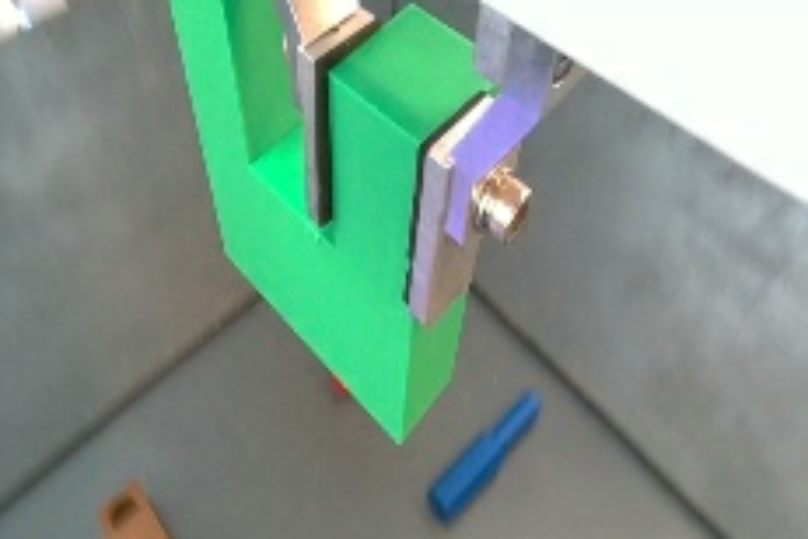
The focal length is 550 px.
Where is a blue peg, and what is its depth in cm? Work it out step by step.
Pixel: (491, 453)
Endpoints: (432, 513), (541, 404)
Size in the image = √((541 − 432)² + (513 − 404)²) = 154 px
Real size ≈ 10.4 cm
Distance from the camera = focal length × real size / size in the image = 550 × 10.4 / 154 = 37.1 cm
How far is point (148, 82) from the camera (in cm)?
41.2
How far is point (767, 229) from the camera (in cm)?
32.8
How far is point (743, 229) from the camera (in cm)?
33.7
